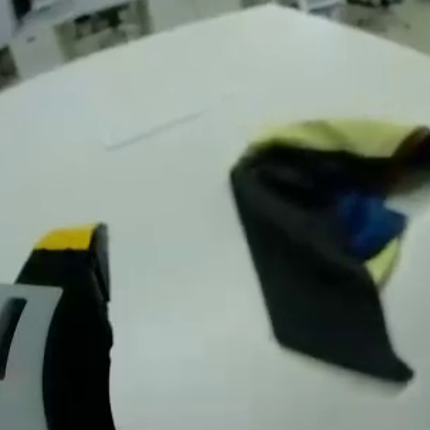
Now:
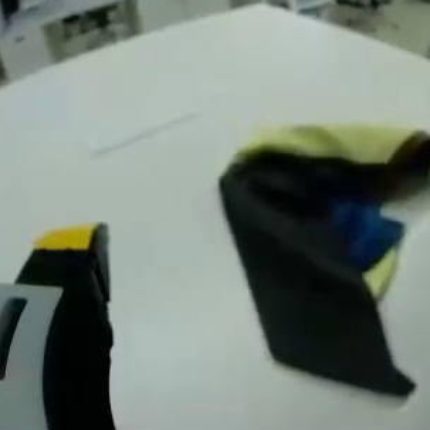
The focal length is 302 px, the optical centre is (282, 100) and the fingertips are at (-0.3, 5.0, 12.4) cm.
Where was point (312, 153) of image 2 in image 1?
[319, 147]
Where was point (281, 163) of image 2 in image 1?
[290, 157]
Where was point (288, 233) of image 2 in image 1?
[296, 224]
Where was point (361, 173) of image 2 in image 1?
[365, 167]
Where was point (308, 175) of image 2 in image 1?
[314, 168]
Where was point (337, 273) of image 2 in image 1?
[343, 263]
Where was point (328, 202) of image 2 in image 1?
[334, 194]
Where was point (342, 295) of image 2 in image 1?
[347, 286]
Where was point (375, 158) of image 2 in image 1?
[378, 152]
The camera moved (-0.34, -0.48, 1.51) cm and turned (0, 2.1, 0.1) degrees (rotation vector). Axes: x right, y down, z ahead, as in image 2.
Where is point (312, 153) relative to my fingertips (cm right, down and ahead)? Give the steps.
In image 1: (319, 147)
Lens distortion: small
With the camera's turn undone = (319, 147) rotated by (0, -2.1, -0.1) degrees = (308, 147)
Parallax in y = 147 - 153 = -6 px, too small to triangulate
Depth ≈ 34.6 cm
Right of the camera ≈ 3.6 cm
Down from the camera ≈ 6.2 cm
From the fingertips = (right, down, depth) - fingertips = (3.6, 6.2, 34.6) - (-0.3, 5.0, 12.4) = (3.9, 1.2, 22.2) cm
Is that point where the fingertips would close? no
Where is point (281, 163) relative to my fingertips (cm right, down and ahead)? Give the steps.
In image 1: (290, 157)
Lens distortion: small
With the camera's turn undone = (290, 157) rotated by (0, -2.1, -0.1) degrees = (279, 157)
Parallax in y = 157 - 163 = -6 px, too small to triangulate
Depth ≈ 34.6 cm
Right of the camera ≈ 0.0 cm
Down from the camera ≈ 7.4 cm
From the fingertips = (right, down, depth) - fingertips = (0.0, 7.4, 34.6) - (-0.3, 5.0, 12.4) = (0.3, 2.4, 22.2) cm
Is that point where the fingertips would close? no
